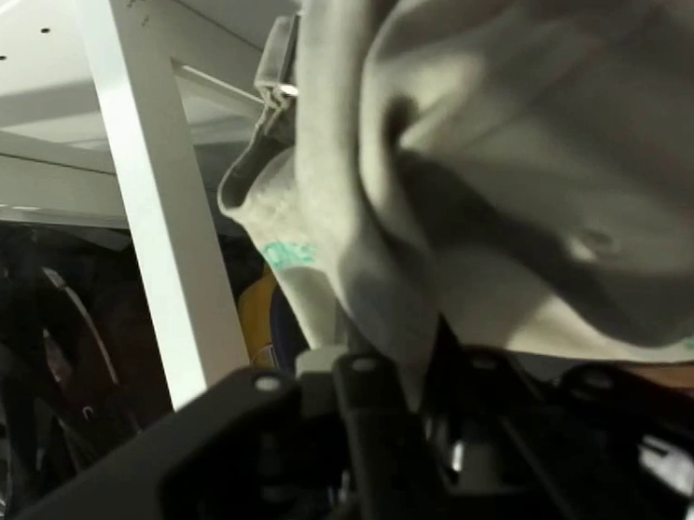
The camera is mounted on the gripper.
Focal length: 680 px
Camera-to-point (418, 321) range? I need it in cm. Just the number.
14.3
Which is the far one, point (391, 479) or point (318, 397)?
point (318, 397)
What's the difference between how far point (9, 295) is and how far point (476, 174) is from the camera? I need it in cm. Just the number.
29.4
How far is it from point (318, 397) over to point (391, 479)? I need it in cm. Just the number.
3.6
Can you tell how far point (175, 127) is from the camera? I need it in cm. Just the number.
29.2
